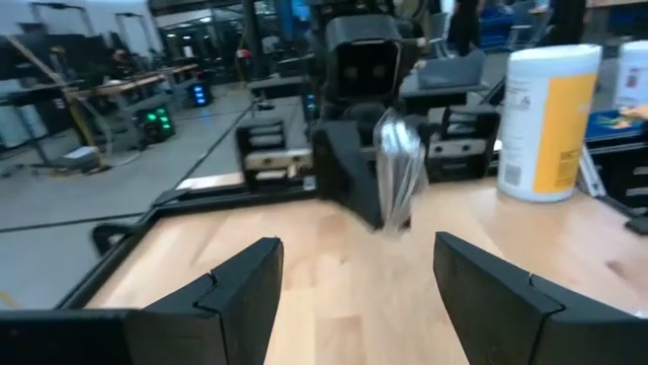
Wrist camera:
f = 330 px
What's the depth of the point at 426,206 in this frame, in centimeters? 52.1 cm
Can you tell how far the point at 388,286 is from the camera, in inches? 14.8 in
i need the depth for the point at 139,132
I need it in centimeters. 416.8 cm
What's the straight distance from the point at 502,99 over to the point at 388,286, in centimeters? 36.9 cm
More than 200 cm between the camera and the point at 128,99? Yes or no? yes
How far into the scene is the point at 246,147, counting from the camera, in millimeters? 232 mm
